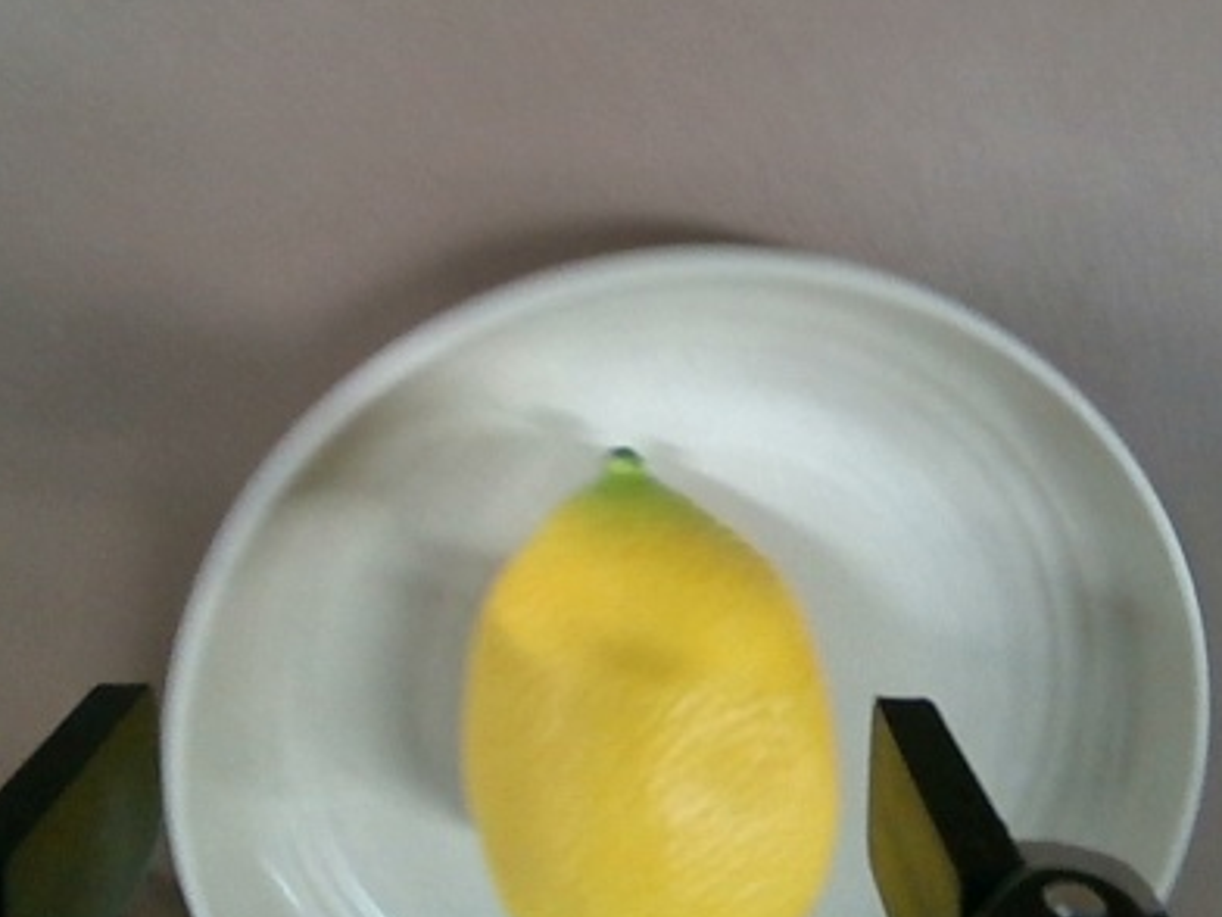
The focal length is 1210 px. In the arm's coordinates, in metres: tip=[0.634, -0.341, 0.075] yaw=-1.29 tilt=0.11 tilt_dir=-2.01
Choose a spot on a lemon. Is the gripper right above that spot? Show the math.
Lemon: at (646, 740)
Where the gripper would land: (512, 669)
Error right in the image ≈ 0.020 m
Error up in the image ≈ -0.009 m
Image right, in the arm's axes = (cos(yaw), sin(yaw)) = (cos(-1.29), sin(-1.29)) = (0.277, -0.961)
Image up, in the arm's axes = (-sin(yaw), cos(yaw)) = (0.961, 0.277)
Move = error right * image right + error up * image up = 0.020 * (0.277, -0.961) + (-0.009) * (0.961, 0.277) = (-0.003, -0.022) m
Goal = tip + move = (0.634, -0.341) + (-0.003, -0.022) = (0.631, -0.363) m
Length of the move = sqrt((-0.003)^2 + (-0.022)^2) = 0.022 m
Lined up (within 0.02 m)? 0.022 >= 0.02, so no
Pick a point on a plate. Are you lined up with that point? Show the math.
Plate: at (1052, 538)
Where the gripper would land: (512, 669)
Error right in the image ≈ 0.105 m
Error up in the image ≈ 0.003 m
Image right, in the arm's axes = (cos(yaw), sin(yaw)) = (cos(-1.29), sin(-1.29)) = (0.277, -0.961)
Image up, in the arm's axes = (-sin(yaw), cos(yaw)) = (0.961, 0.277)
Move = error right * image right + error up * image up = 0.105 * (0.277, -0.961) + 0.003 * (0.961, 0.277) = (0.032, -0.100) m
Goal = tip + move = (0.634, -0.341) + (0.032, -0.100) = (0.666, -0.441) m
Length of the move = sqrt(0.032^2 + (-0.100)^2) = 0.105 m
Lined up (within 0.02 m)? 0.105 >= 0.02, so no
